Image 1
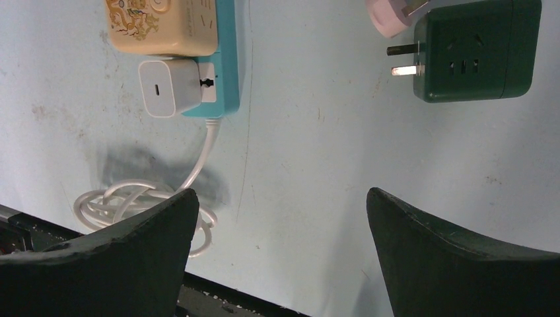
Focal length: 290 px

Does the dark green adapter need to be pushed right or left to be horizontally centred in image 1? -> Left.
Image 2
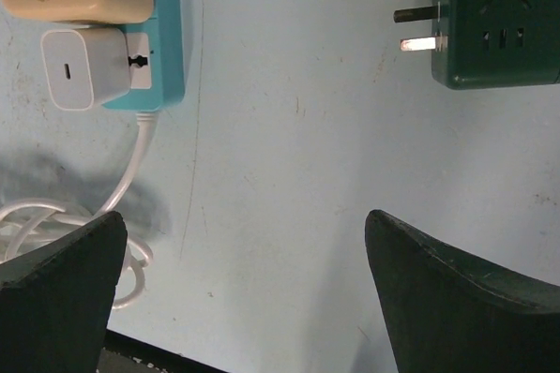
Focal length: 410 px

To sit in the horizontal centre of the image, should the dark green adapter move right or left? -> Left.
